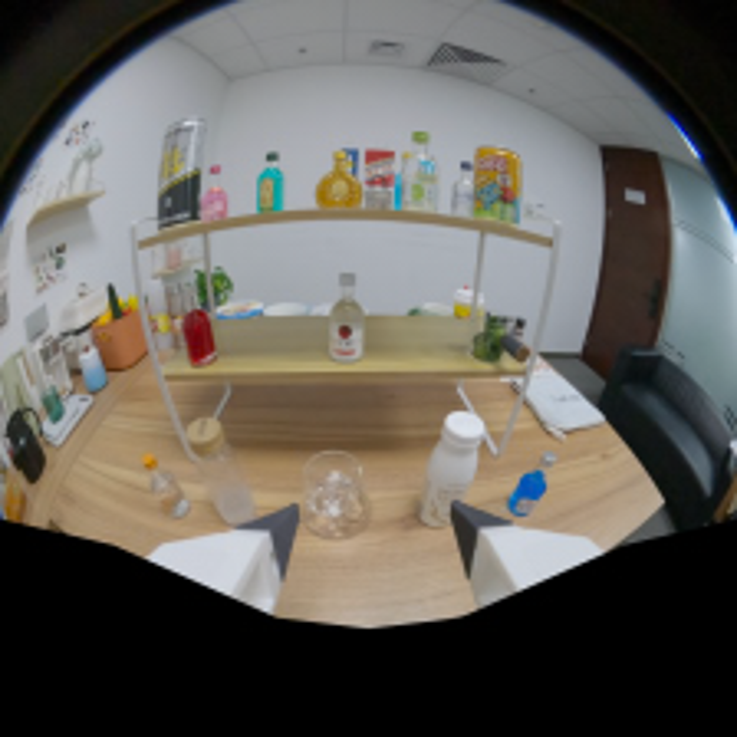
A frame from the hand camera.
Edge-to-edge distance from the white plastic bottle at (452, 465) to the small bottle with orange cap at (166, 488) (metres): 0.286
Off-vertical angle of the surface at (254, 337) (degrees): 90
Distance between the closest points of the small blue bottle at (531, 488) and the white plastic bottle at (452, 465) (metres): 0.089
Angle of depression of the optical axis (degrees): 29
